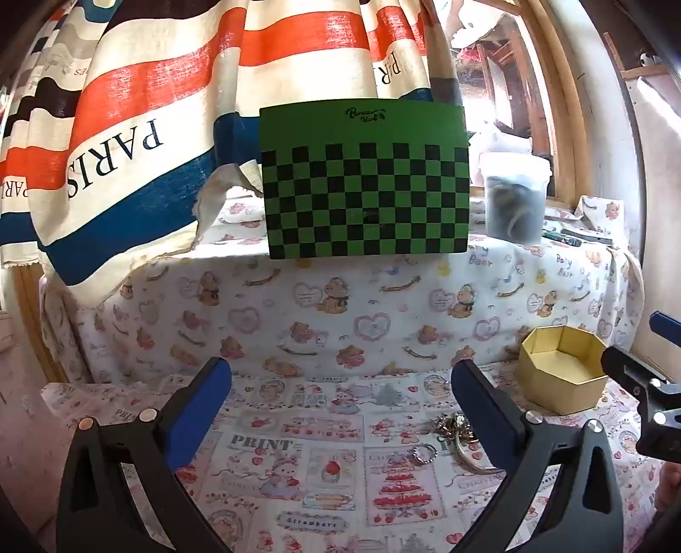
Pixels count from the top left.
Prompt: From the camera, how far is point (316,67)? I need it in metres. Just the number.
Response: 0.241

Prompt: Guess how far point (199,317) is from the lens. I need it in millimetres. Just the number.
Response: 260

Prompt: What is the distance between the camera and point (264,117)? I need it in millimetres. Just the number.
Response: 173

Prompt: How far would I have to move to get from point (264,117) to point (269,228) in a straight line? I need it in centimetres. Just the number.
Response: 9.5

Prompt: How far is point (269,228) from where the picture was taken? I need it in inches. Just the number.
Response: 8.2

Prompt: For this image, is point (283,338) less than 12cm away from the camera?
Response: No.

